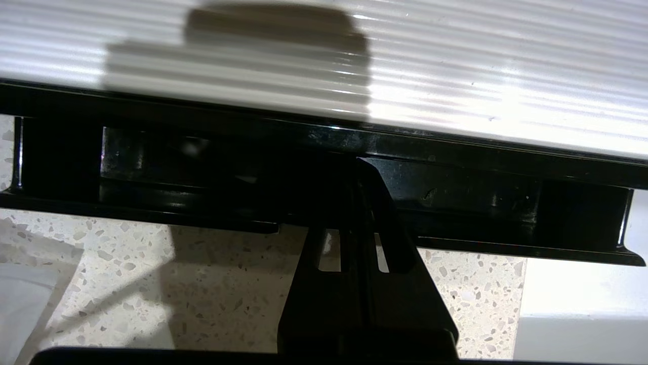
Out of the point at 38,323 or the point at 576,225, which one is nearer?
the point at 576,225

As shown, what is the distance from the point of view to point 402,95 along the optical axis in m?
0.094

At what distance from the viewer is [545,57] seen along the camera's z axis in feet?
0.322

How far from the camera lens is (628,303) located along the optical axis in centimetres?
31.8

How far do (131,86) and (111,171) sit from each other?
6.0cm

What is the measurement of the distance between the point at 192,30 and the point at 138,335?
0.483 feet

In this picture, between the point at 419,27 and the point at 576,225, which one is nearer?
the point at 419,27

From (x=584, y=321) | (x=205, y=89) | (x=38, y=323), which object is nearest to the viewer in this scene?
(x=205, y=89)

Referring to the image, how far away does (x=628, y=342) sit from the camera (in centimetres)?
29.2

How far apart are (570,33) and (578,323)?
314 mm

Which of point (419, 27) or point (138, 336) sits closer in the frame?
point (419, 27)

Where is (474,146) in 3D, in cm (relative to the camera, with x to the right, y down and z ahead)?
(4.5, -1.1, 9.9)

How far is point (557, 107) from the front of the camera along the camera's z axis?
3.93 inches

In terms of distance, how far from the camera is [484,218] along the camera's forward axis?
144mm

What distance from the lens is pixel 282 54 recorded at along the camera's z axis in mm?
91

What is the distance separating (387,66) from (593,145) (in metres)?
0.070

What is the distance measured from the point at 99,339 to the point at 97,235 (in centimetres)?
5.1

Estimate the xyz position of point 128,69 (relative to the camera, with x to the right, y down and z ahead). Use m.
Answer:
(-0.052, -0.030, 0.087)

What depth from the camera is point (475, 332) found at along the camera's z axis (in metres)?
0.178

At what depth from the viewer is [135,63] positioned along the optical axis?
8.7cm

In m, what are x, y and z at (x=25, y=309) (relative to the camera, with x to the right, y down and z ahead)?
(-0.123, 0.052, 0.134)

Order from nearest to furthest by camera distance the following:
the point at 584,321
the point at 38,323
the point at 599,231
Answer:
the point at 599,231 → the point at 38,323 → the point at 584,321
